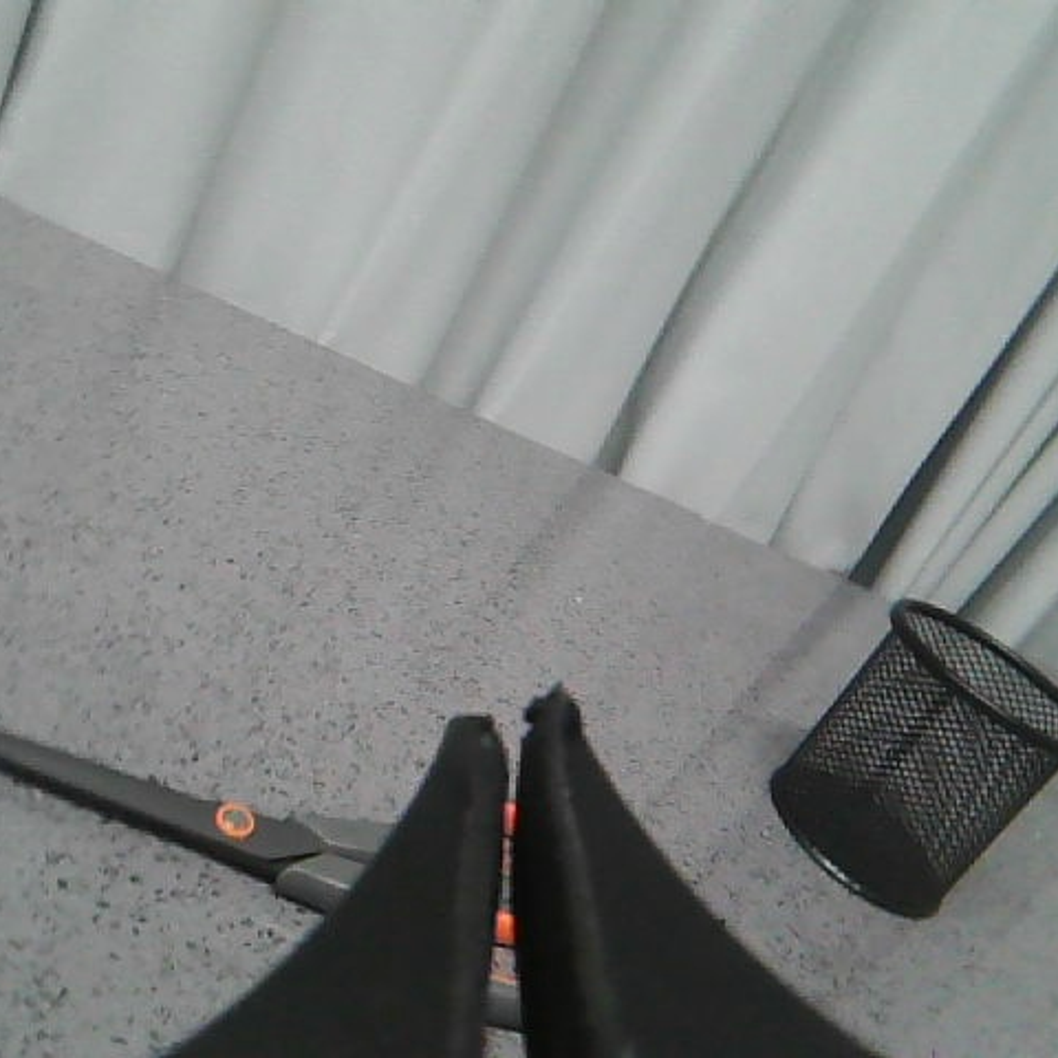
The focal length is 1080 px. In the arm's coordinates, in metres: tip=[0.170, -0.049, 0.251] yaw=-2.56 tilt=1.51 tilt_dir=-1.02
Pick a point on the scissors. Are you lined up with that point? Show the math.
Scissors: at (311, 858)
Going straight down, the gripper lands: below the picture
Gap right in the picture: about 0.019 m
Gap up in the picture: about 0.133 m
Picture right, in the arm's axes = (cos(yaw), sin(yaw)) = (cos(-2.56), sin(-2.56)) = (-0.836, -0.549)
Picture up, in the arm's axes = (-sin(yaw), cos(yaw)) = (0.549, -0.836)
Move = gap right * picture right + gap up * picture up = 0.019 * (-0.836, -0.549) + 0.133 * (0.549, -0.836) = (0.057, -0.122) m
Goal = tip + move = (0.170, -0.049) + (0.057, -0.122) = (0.227, -0.171) m
Length of the move = sqrt(0.057^2 + (-0.122)^2) = 0.135 m
Lined up (within 0.02 m)? 0.135 >= 0.02, so no
